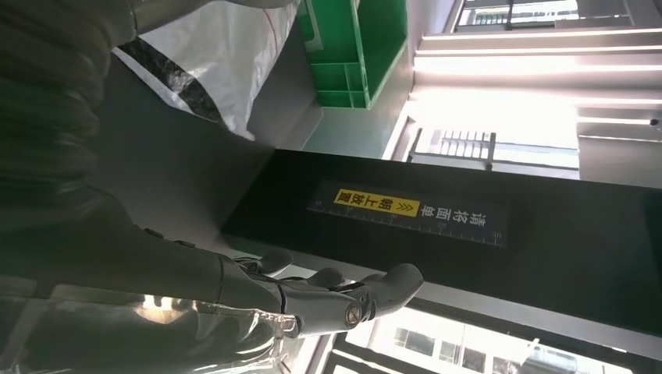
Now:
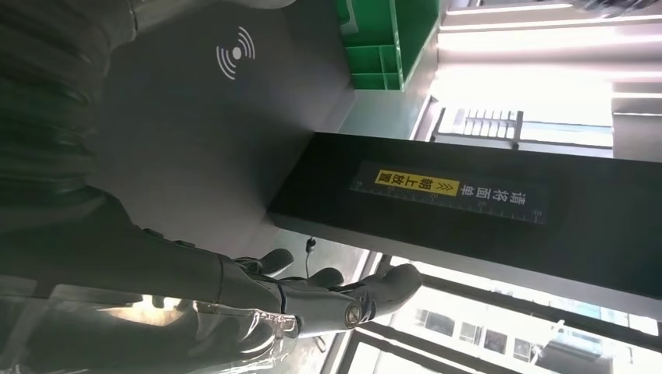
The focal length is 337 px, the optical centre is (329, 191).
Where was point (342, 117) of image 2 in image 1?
[307, 134]
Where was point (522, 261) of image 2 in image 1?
[481, 286]
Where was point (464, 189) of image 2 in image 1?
[425, 210]
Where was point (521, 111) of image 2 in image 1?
[494, 133]
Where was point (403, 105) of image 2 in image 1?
[375, 124]
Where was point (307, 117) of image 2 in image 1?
[268, 133]
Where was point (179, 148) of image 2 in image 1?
[112, 164]
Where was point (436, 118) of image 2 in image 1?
[413, 138]
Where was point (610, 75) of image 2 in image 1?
[575, 101]
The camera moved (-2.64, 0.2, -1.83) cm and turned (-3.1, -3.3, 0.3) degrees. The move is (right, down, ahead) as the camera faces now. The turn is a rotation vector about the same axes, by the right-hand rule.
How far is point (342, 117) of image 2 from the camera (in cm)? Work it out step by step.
In image 1: (307, 134)
Lens distortion: small
Without the rotation = (307, 134) rotated by (3.1, 3.3, -0.3) degrees = (326, 115)
Parallax in x = 326 − 342 = -16 px
Pixels from centre = 326 − 329 = -3 px
Depth = (focal length × move right − pixels from centre × move ahead) / parallax = (337 × (-2.64) − (-3) × (-1.83)) / (-16) = (-889.68 − 5.49) / (-16) = -895.17 / (-16) = 55.9 cm
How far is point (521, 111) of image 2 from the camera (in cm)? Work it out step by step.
In image 1: (494, 133)
Lens distortion: small
Without the rotation = (494, 133) rotated by (3.1, 3.3, -0.3) degrees = (520, 111)
Parallax in x = 520 − 521 = -1 px, too small to triangulate
Depth ≈ 382.4 cm
